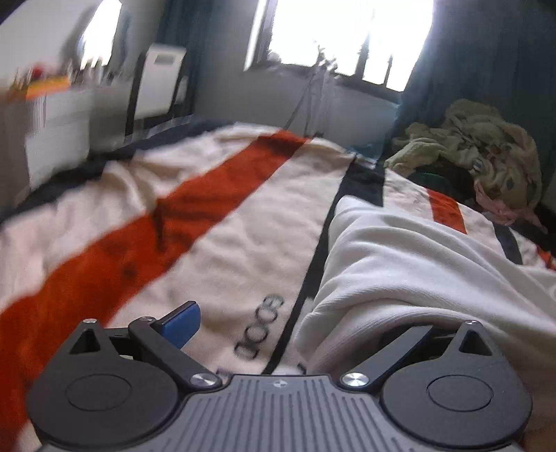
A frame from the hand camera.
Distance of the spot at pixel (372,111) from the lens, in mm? 1424 mm
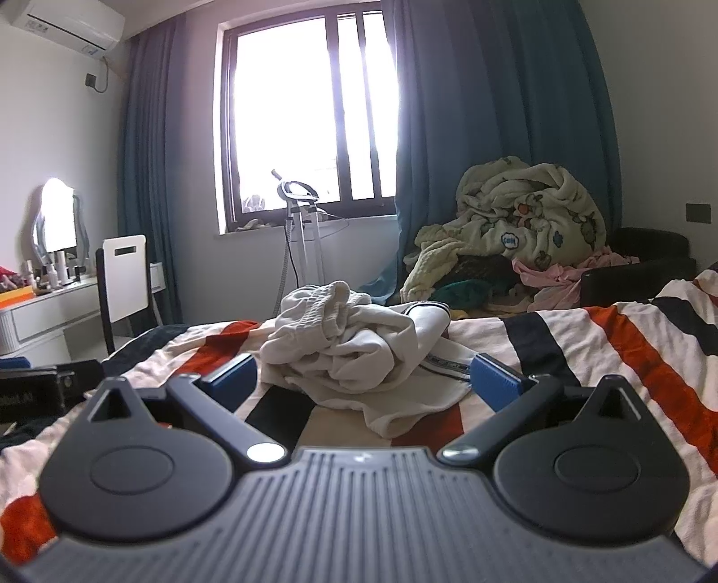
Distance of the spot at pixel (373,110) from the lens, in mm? 1790 mm
